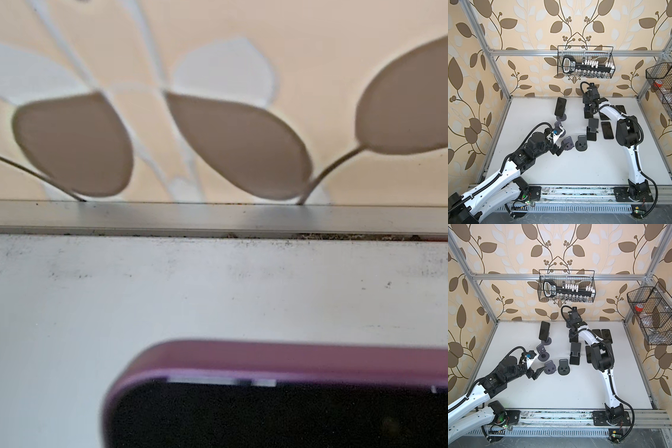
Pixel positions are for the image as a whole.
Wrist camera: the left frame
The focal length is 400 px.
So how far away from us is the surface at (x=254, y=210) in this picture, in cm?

The surface at (x=254, y=210) has a depth from the camera of 29.4 cm.

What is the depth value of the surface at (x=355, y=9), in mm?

From the lens, the surface at (x=355, y=9) is about 162 mm away.

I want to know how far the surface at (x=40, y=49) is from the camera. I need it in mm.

The depth of the surface at (x=40, y=49) is 221 mm.

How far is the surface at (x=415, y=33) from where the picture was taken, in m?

Looking through the camera, the surface at (x=415, y=33) is about 0.162 m away.

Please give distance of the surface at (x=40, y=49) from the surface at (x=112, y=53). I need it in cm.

The distance from the surface at (x=40, y=49) to the surface at (x=112, y=53) is 3.3 cm.

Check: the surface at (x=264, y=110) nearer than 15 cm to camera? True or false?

False.

